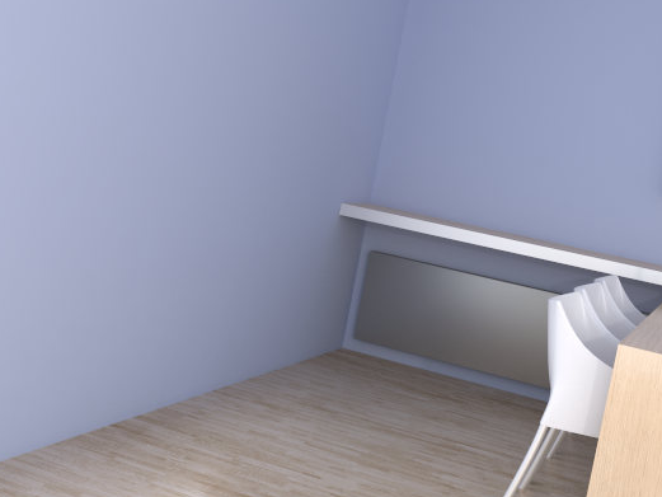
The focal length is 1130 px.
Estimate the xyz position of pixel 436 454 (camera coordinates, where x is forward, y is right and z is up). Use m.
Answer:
(4.62, 0.43, -0.84)

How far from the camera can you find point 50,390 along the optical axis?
3756mm

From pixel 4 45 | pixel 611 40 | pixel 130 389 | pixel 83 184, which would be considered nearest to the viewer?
pixel 4 45

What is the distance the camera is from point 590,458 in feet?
16.5

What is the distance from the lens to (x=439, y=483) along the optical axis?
4228 mm

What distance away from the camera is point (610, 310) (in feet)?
15.7

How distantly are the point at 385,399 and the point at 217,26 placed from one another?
205 centimetres

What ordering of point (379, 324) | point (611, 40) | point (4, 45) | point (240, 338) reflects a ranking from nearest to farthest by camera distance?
point (4, 45) < point (240, 338) < point (611, 40) < point (379, 324)

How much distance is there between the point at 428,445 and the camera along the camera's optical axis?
186 inches

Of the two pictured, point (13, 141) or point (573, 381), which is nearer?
point (13, 141)

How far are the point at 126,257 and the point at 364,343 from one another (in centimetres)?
261

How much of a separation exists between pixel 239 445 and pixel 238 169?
1166 mm

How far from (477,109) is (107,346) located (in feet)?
9.37

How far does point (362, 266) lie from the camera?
640 cm

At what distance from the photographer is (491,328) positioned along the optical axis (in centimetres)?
607

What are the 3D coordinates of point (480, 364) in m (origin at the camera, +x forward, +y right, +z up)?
(6.09, 0.81, -0.62)

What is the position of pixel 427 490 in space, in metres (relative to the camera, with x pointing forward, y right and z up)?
(4.12, 0.35, -0.87)

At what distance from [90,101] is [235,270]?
1.46 m

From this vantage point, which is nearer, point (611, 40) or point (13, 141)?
point (13, 141)

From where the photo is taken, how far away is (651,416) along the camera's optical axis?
3588mm

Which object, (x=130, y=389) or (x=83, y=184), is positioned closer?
(x=83, y=184)

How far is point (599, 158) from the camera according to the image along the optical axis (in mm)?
5906

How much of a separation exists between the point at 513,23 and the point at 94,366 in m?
3.19
